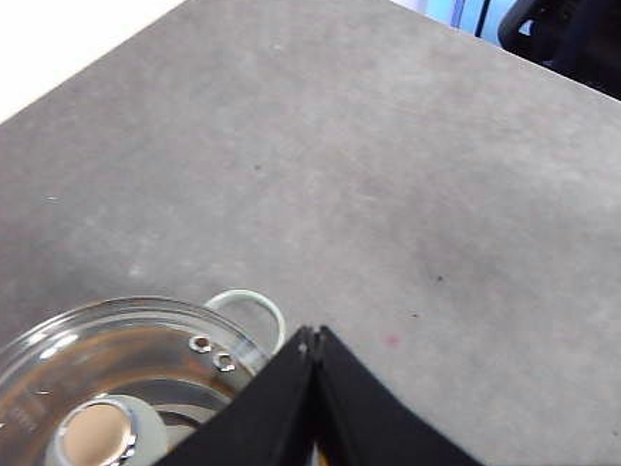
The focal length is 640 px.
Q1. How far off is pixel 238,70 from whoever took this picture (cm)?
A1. 85.1

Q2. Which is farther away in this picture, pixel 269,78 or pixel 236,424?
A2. pixel 269,78

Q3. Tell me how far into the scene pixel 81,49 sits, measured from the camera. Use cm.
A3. 80.7

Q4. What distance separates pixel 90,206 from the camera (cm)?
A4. 70.8

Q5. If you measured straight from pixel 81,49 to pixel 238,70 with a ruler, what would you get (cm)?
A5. 19.6

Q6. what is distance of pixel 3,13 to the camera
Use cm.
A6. 68.6

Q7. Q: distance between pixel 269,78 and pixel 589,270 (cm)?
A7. 45.3

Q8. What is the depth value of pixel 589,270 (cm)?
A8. 67.9

